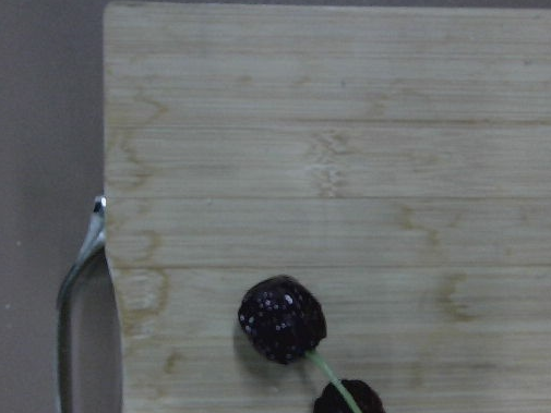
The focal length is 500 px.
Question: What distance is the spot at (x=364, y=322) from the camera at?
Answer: 167 mm

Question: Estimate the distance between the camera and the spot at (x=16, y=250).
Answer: 180 mm

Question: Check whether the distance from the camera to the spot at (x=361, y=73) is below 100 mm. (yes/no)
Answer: No

